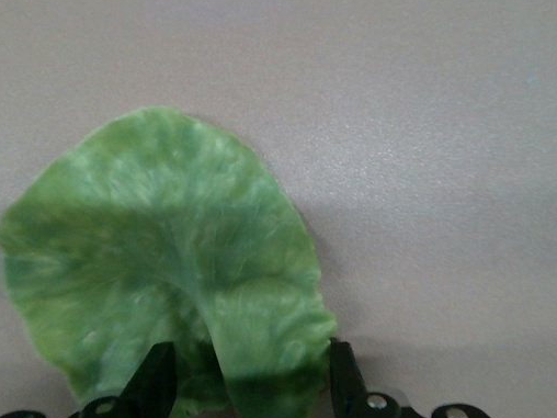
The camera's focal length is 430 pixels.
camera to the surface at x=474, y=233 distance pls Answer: 15.5 centimetres.
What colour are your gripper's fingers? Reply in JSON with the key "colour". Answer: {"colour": "black"}
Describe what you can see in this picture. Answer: A green lettuce leaf lies on a plain greyish-beige surface, with the black fingers of your gripper at the bottom edge.
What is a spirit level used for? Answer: It is used to check whether a surface is perfectly horizontal or vertical.
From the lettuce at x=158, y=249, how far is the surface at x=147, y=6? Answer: 8.9 centimetres.
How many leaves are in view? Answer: Just one leaf.
